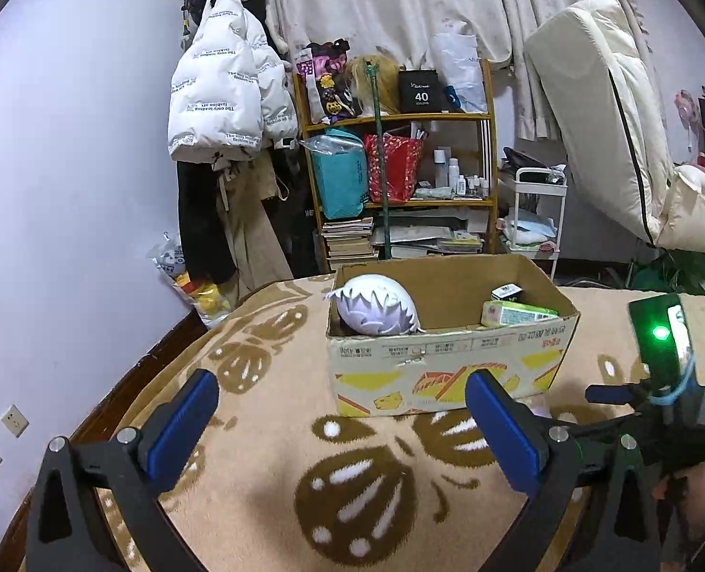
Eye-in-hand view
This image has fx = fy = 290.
The patterned blanket at pixel (347, 500) is how far from the camera? Roughly is fine. -> 21 centimeters
At what distance from the camera does the point at (378, 379) appear? Roughly is fine. -> 25 centimeters
Estimate the distance from the camera to the point at (348, 163). Roughly is fine. -> 94 centimeters
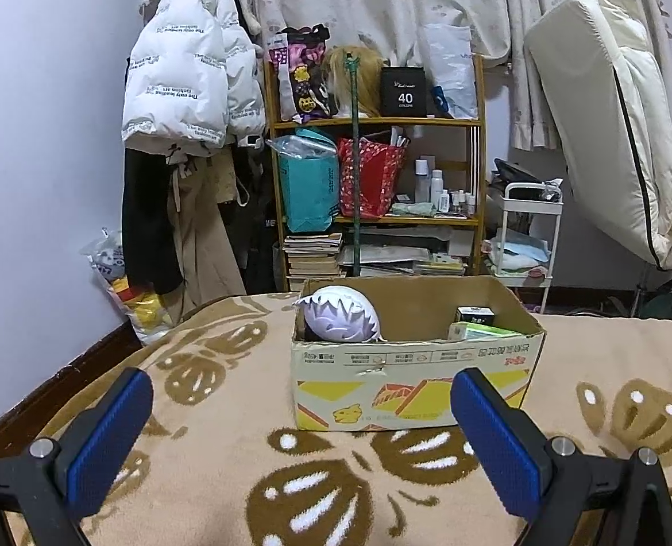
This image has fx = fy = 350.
The tan patterned blanket at pixel (319, 514) is how far from the camera? Roughly is fine. -> 25 centimeters
At what distance from the camera does the white trolley at pixel (528, 233) appear? Roughly is fine. -> 115 centimeters
Estimate the distance from the camera to the white puffer jacket at pixel (187, 66). Roughly is fine. -> 73 centimeters
